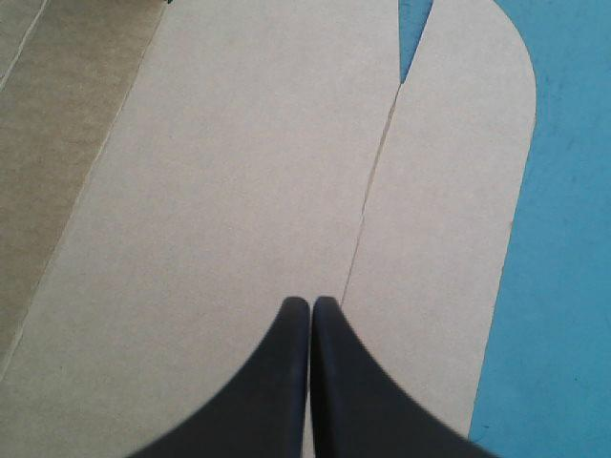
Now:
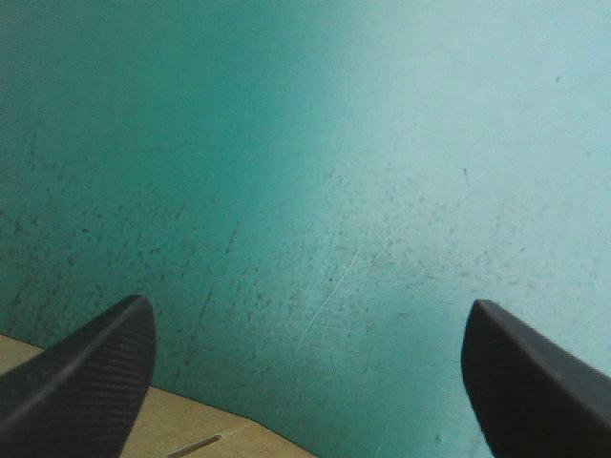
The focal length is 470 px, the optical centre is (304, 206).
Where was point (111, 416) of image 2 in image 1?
on the gripper
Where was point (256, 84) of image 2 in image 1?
out of view
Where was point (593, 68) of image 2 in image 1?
out of view
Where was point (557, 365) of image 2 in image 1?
on the gripper
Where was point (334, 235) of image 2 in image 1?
out of view
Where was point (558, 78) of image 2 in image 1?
out of view
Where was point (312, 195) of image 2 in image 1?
out of view
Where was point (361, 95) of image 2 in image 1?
out of view
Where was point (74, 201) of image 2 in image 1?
out of view
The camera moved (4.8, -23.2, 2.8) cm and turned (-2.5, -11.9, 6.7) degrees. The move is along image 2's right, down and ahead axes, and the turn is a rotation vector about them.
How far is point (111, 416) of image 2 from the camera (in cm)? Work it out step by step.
In image 1: it moves with the camera, so can't triangulate
Estimated depth ~ 9.9 cm
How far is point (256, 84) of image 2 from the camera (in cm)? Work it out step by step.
In image 1: out of view, so can't triangulate
Estimated depth ~ 36.9 cm
